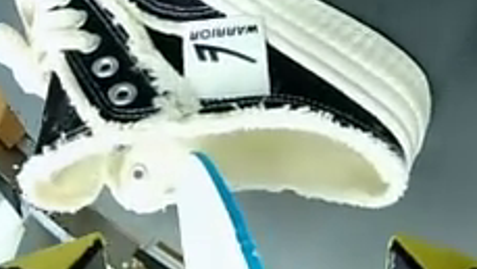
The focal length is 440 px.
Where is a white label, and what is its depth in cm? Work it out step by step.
Location: (226, 65)
Opposite edges: (183, 61), (266, 55)
Apparent size = sqrt((266 - 183)^2 + (61 - 55)^2) = 83 px
Actual size: about 3.3 cm
Distance = focal length * actual size / apparent size = 440 * 3.3 / 83 = 17.5 cm
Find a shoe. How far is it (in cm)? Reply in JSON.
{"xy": [165, 49], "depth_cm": 18.3}
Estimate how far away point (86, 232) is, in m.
1.839
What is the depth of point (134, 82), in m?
0.172
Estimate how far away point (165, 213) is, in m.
0.595
